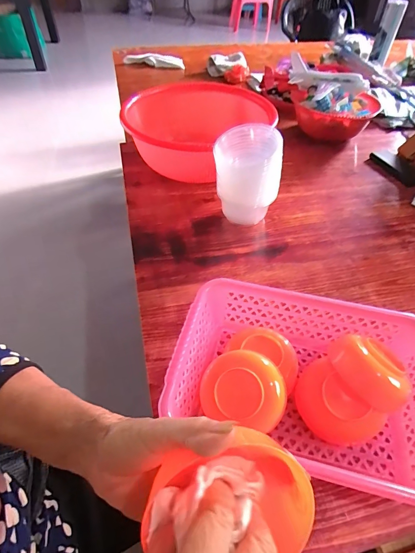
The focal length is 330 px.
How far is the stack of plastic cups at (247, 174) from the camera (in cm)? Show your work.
Edges: (247, 124), (247, 225)
True size ≈ 19.4 cm
Size in pixels = 225 - 124 = 101 px
Distance from the camera = focal length * true size / size in pixels = 330 * 19.4 / 101 = 63.4 cm
